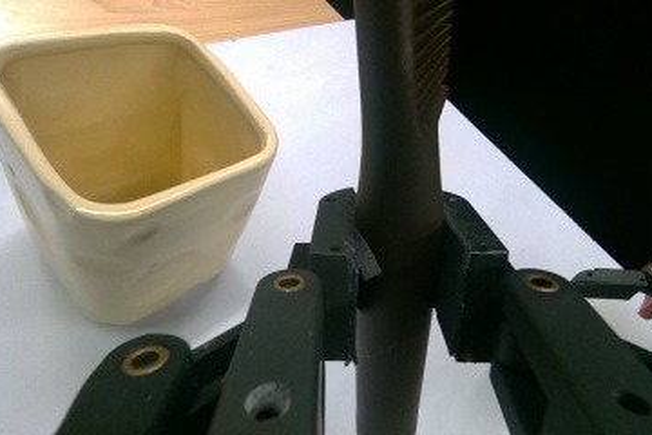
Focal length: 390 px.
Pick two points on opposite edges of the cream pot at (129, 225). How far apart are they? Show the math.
True span ~ 12.1 cm
Edges: (82, 34), (201, 282)
Span in pixels = sqrt((201 - 82)**2 + (282 - 34)**2) = 275 px
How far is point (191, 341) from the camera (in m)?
0.206
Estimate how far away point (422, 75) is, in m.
0.077
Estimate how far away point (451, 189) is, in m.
0.367
